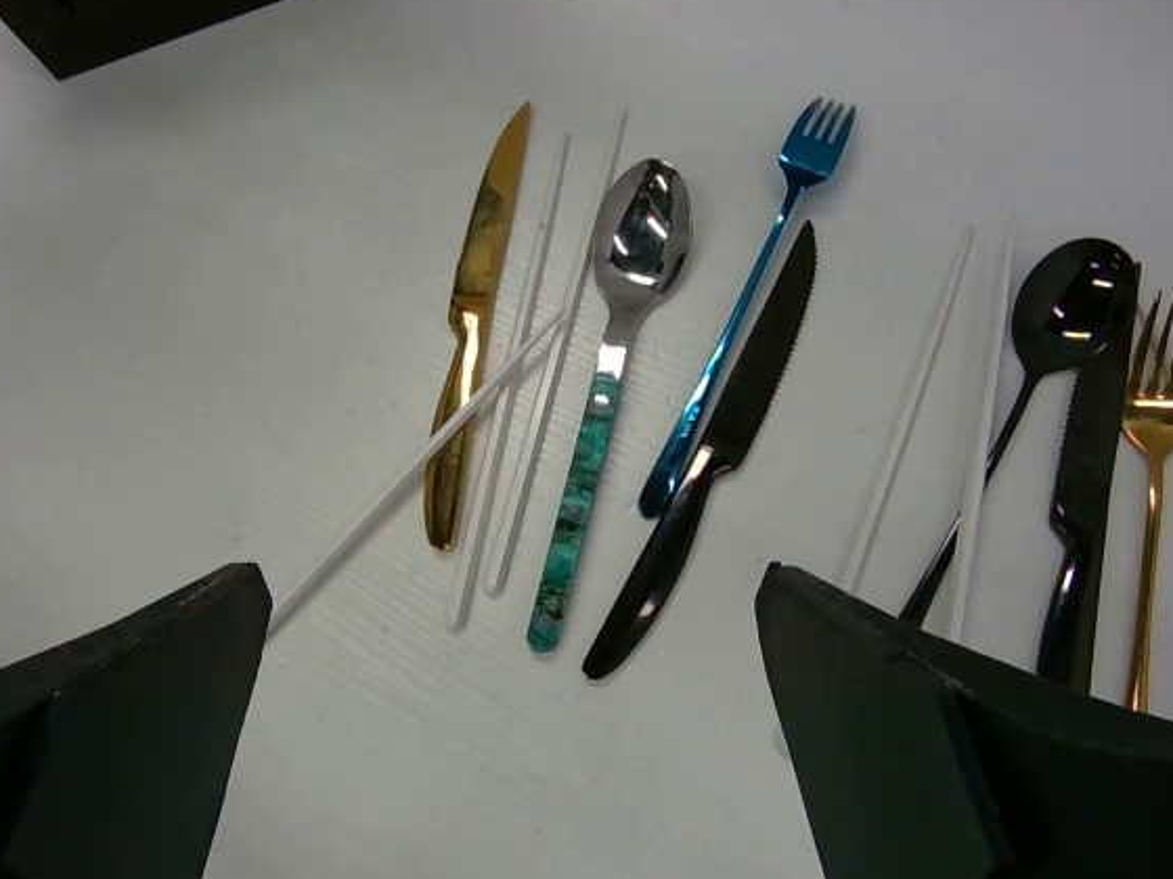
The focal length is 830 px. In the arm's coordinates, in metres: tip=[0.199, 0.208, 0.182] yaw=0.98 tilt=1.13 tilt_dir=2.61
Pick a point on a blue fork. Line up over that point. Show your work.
Blue fork: pixel (744, 304)
Where the gripper would land: (572, 646)
Offset right in the picture: about 0.076 m
Offset up in the picture: about 0.138 m
Picture right, in the arm's axes = (cos(yaw), sin(yaw)) = (cos(0.98), sin(0.98)) = (0.557, 0.830)
Picture up, in the arm's axes = (-sin(yaw), cos(yaw)) = (-0.830, 0.557)
Move = offset right * picture right + offset up * picture up = 0.076 * (0.557, 0.830) + 0.138 * (-0.830, 0.557) = (-0.072, 0.140) m
Goal = tip + move = (0.199, 0.208) + (-0.072, 0.140) = (0.127, 0.348) m
Distance to move = sqrt((-0.072)^2 + 0.140^2) = 0.157 m
Already lined up (within 0.02 m)? 0.157 >= 0.02, so no
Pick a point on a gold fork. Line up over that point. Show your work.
Gold fork: pixel (1153, 419)
Where the gripper would land: (572, 646)
Offset right in the picture: about 0.226 m
Offset up in the picture: about 0.082 m
Picture right, in the arm's axes = (cos(yaw), sin(yaw)) = (cos(0.98), sin(0.98)) = (0.557, 0.830)
Picture up, in the arm's axes = (-sin(yaw), cos(yaw)) = (-0.830, 0.557)
Move = offset right * picture right + offset up * picture up = 0.226 * (0.557, 0.830) + 0.082 * (-0.830, 0.557) = (0.058, 0.233) m
Goal = tip + move = (0.199, 0.208) + (0.058, 0.233) = (0.257, 0.441) m
Distance to move = sqrt(0.058^2 + 0.233^2) = 0.240 m
Already lined up (within 0.02 m)? 0.240 >= 0.02, so no
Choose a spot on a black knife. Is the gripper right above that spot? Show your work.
Black knife: pixel (713, 471)
Where the gripper would land: (572, 646)
Offset right in the picture: about 0.059 m
Offset up in the picture: about 0.067 m
Picture right, in the arm's axes = (cos(yaw), sin(yaw)) = (cos(0.98), sin(0.98)) = (0.557, 0.830)
Picture up, in the arm's axes = (-sin(yaw), cos(yaw)) = (-0.830, 0.557)
Move = offset right * picture right + offset up * picture up = 0.059 * (0.557, 0.830) + 0.067 * (-0.830, 0.557) = (-0.023, 0.086) m
Goal = tip + move = (0.199, 0.208) + (-0.023, 0.086) = (0.176, 0.294) m
Distance to move = sqrt((-0.023)^2 + 0.086^2) = 0.089 m
Lined up (within 0.02 m)? 0.089 >= 0.02, so no
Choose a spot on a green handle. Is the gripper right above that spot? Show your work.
Green handle: pixel (602, 388)
Where the gripper would land: (572, 646)
Offset right in the picture: about 0.016 m
Offset up in the picture: about 0.103 m
Picture right, in the arm's axes = (cos(yaw), sin(yaw)) = (cos(0.98), sin(0.98)) = (0.557, 0.830)
Picture up, in the arm's axes = (-sin(yaw), cos(yaw)) = (-0.830, 0.557)
Move = offset right * picture right + offset up * picture up = 0.016 * (0.557, 0.830) + 0.103 * (-0.830, 0.557) = (-0.077, 0.071) m
Goal = tip + move = (0.199, 0.208) + (-0.077, 0.071) = (0.122, 0.279) m
Distance to move = sqrt((-0.077)^2 + 0.071^2) = 0.105 m
Lined up (within 0.02 m)? 0.105 >= 0.02, so no
